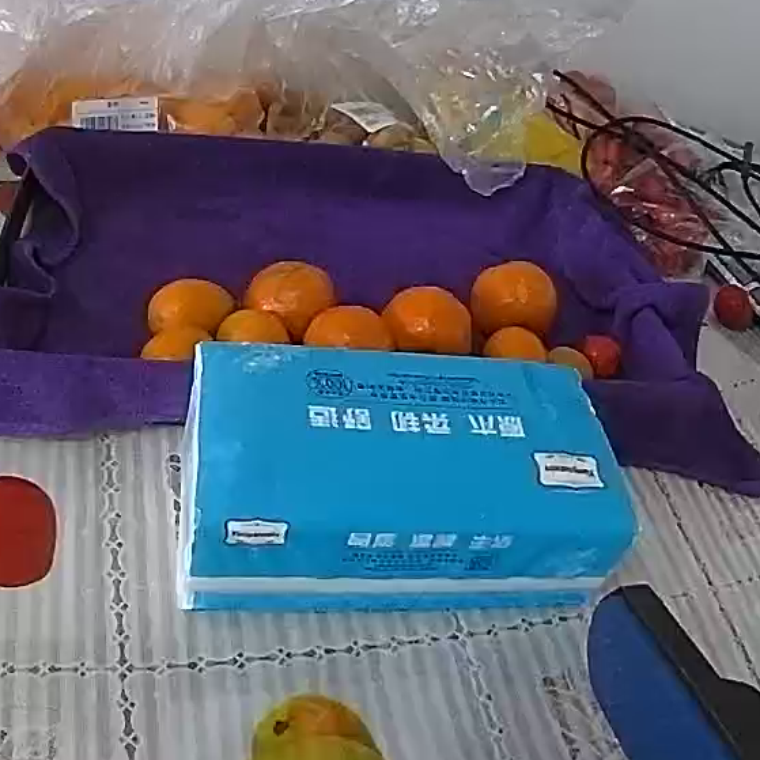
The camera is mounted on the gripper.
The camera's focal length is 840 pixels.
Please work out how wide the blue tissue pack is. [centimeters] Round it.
Looks like 9 cm.
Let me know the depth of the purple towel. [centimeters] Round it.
That's 46 cm.
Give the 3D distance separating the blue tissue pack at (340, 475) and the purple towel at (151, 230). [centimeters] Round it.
Around 24 cm, point to point.
